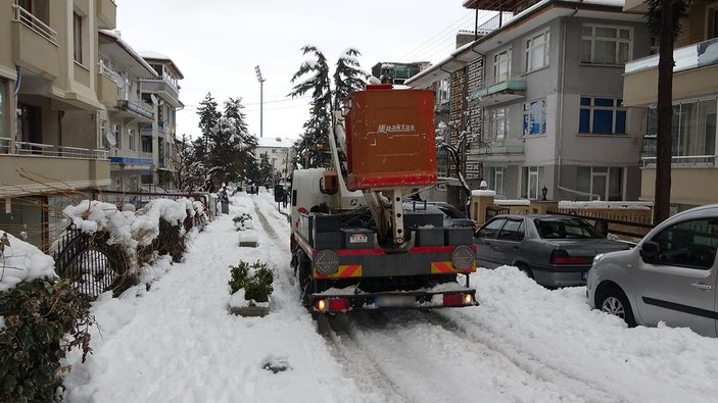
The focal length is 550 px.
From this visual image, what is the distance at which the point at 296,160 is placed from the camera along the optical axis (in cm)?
3747

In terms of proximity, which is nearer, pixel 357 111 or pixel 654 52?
pixel 357 111

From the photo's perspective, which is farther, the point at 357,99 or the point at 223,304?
the point at 223,304

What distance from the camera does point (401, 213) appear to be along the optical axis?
7477 millimetres

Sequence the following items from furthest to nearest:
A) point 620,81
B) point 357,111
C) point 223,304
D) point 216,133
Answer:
1. point 216,133
2. point 620,81
3. point 223,304
4. point 357,111

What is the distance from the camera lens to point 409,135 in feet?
23.5

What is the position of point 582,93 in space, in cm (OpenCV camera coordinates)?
(951, -460, 2348)

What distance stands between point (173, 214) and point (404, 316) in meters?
5.80

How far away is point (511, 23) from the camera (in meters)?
25.2

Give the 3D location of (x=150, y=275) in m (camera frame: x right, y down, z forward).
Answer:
(-3.62, 1.30, 9.61)

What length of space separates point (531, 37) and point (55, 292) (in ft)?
82.3

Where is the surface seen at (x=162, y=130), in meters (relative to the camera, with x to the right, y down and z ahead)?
(-17.18, -6.27, 48.41)

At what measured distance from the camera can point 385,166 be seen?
281 inches

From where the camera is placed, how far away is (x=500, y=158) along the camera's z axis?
2683 centimetres

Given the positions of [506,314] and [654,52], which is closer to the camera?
[506,314]

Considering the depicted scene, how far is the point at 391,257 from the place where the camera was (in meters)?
7.49

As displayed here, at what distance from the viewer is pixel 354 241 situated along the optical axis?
7422 mm

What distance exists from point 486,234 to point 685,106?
8571mm

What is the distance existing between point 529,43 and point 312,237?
70.8 feet

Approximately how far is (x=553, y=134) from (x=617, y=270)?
58.0 feet

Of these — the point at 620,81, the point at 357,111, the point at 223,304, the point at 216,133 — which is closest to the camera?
the point at 357,111

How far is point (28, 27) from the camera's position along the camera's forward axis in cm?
1362

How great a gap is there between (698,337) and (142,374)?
18.6ft
